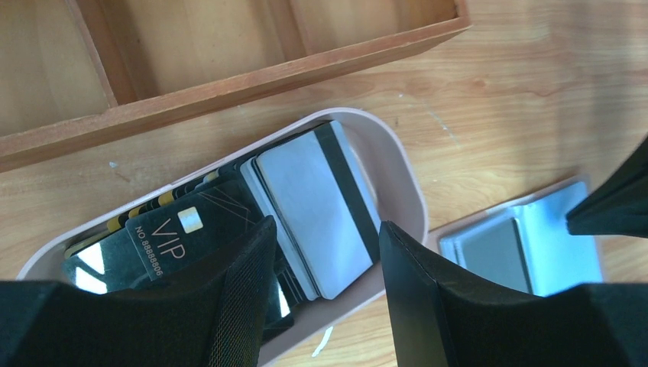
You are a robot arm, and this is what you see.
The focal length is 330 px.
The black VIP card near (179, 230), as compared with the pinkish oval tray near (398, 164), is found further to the left in the image.
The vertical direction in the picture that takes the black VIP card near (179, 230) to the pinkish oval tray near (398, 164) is up.
